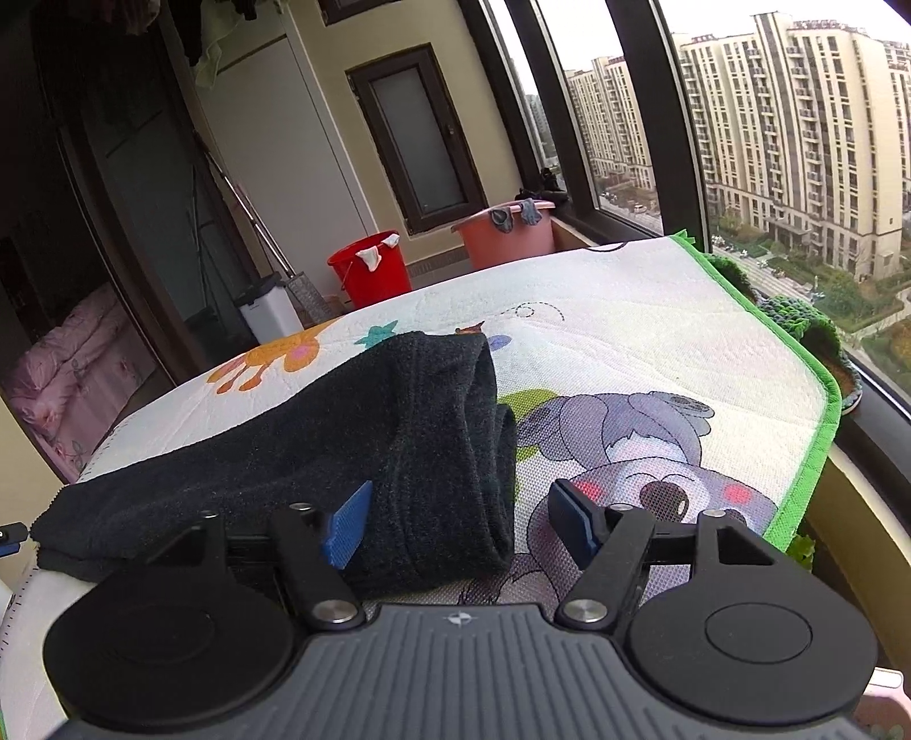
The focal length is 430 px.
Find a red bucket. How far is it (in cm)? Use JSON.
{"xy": [387, 281], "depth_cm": 178.9}
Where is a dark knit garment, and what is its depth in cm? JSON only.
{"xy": [409, 417], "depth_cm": 16.1}
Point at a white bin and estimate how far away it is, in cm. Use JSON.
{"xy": [267, 309], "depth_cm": 161.0}
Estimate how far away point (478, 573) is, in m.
0.121
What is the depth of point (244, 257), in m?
1.972
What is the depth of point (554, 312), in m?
0.298
